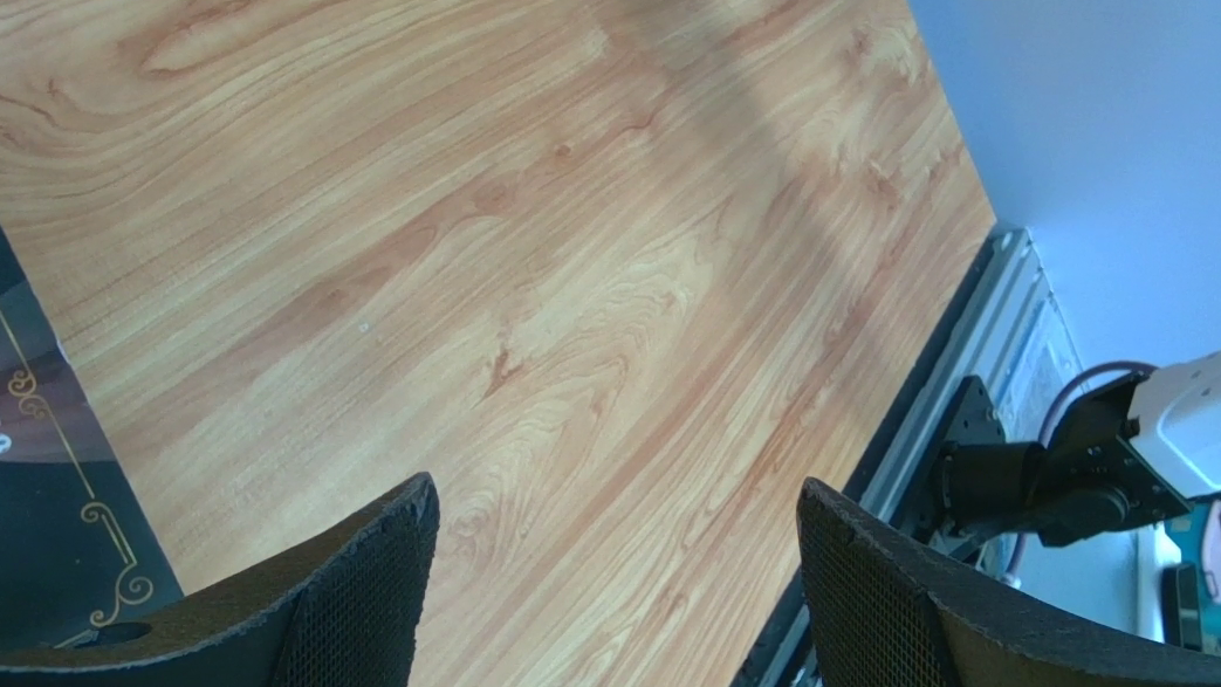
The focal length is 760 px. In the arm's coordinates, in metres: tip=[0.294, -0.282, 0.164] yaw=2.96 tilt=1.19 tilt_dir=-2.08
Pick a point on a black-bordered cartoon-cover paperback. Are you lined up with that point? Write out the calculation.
Black-bordered cartoon-cover paperback: pixel (13, 560)
Where the gripper would land, going straight down: (339, 520)
Gap right in the picture ≈ -0.091 m
Gap up in the picture ≈ -0.014 m
Picture right, in the arm's axes = (cos(yaw), sin(yaw)) = (cos(2.96), sin(2.96)) = (-0.984, 0.181)
Picture up, in the arm's axes = (-sin(yaw), cos(yaw)) = (-0.181, -0.984)
Move = gap right × picture right + gap up × picture up = -0.091 × (-0.984, 0.181) + (-0.014) × (-0.181, -0.984) = (0.092, -0.003) m
New position = tip + move = (0.294, -0.282) + (0.092, -0.003) = (0.386, -0.285) m
Distance to move = √(0.092² + (-0.003)²) = 0.092 m
Lined up (within 0.02 m)? 0.092 ≥ 0.02, so no
